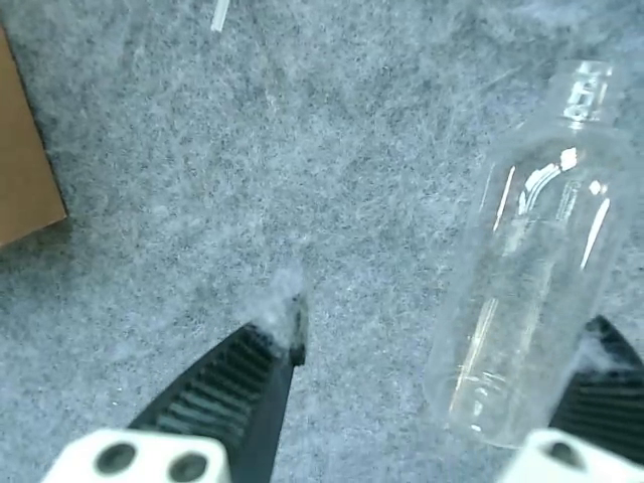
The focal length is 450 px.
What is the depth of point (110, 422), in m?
0.206
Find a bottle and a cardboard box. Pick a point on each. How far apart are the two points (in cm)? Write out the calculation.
Bottle: pixel (550, 213), depth: about 15.2 cm
Cardboard box: pixel (30, 196), depth: about 15.6 cm
Difference in the image plane: about 17.6 cm
Depth difference = 15.6 - 15.2 = 0.4 cm
Total distance = sqrt(difference in the image plane^2 + depth difference^2) = sqrt(17.6^2 + 0.4^2) = 17.6 cm
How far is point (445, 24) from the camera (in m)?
0.138
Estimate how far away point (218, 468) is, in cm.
7.1
